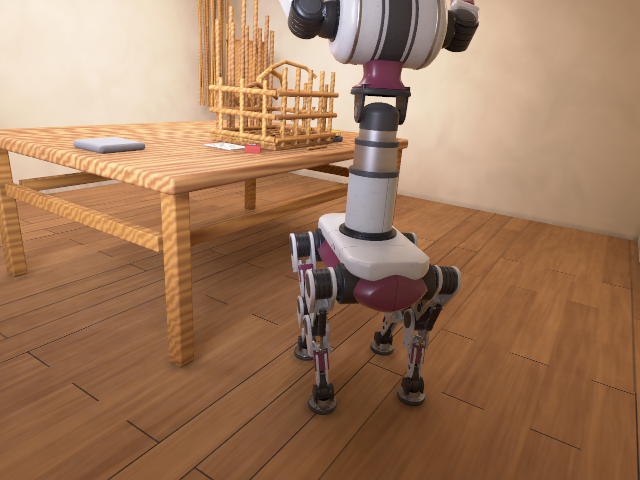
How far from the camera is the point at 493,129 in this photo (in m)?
3.98

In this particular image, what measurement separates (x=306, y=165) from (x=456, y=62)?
105.98 inches

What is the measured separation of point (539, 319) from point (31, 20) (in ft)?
13.11

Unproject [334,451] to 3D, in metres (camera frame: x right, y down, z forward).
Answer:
(0.043, 0.627, 1.336)

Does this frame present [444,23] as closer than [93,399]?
Yes

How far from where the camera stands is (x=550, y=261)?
9.895 ft

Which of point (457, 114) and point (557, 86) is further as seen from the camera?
point (457, 114)

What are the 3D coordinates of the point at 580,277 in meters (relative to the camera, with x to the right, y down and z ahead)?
(1.606, 0.231, 2.779)

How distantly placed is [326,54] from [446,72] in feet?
4.27

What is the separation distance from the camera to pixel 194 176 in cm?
146.5

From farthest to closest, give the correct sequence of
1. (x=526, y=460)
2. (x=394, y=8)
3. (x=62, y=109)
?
1. (x=62, y=109)
2. (x=526, y=460)
3. (x=394, y=8)

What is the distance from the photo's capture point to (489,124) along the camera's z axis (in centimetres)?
398.3

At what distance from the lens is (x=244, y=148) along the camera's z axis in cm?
206.2

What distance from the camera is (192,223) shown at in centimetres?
327.8

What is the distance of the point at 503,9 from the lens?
370.9cm

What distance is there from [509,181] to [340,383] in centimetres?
304.6

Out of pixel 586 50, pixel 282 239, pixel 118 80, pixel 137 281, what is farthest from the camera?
pixel 118 80

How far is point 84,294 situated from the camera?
2.15 meters

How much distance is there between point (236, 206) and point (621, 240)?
3.12m

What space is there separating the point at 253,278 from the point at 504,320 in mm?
1295

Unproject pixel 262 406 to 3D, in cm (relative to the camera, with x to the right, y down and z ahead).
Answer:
(-19.1, 55.4, 149.9)

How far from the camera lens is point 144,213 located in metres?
3.43

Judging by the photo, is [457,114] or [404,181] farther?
[404,181]
